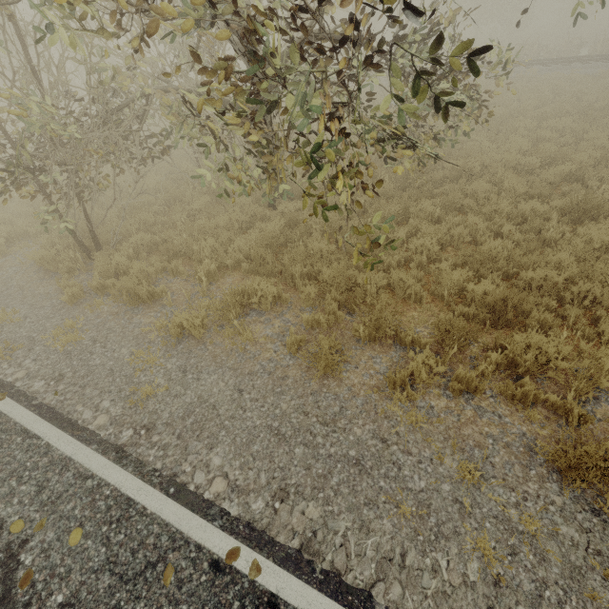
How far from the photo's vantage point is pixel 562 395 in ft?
12.4

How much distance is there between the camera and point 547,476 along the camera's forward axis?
3.16m

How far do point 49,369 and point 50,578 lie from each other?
3.17 meters

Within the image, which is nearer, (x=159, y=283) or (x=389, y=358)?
(x=389, y=358)

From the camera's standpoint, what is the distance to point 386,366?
435 cm

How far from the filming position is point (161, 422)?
4.04m

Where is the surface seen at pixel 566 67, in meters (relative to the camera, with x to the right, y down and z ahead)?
(15.82, -14.33, 18.38)

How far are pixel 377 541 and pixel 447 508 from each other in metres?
0.78

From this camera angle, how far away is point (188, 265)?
707 centimetres

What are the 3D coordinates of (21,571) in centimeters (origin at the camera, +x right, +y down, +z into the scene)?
(-262, 247, 281)

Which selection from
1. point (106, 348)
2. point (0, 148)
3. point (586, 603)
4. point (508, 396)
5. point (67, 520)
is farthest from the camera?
point (0, 148)

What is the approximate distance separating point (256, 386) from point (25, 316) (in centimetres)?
525

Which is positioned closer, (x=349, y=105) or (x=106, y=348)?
(x=349, y=105)

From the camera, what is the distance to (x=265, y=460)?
3553 mm

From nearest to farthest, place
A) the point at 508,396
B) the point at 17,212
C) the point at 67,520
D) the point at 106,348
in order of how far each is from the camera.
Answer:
the point at 67,520 < the point at 508,396 < the point at 106,348 < the point at 17,212

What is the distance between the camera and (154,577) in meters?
2.71

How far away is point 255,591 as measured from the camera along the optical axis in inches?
102

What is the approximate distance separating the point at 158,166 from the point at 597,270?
1377cm

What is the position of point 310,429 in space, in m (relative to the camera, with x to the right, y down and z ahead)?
(0.08, 1.55, 3.77)

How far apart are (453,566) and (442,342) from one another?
2711 mm

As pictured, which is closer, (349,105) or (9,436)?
(349,105)

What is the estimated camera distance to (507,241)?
6047mm

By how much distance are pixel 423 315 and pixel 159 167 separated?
38.3ft
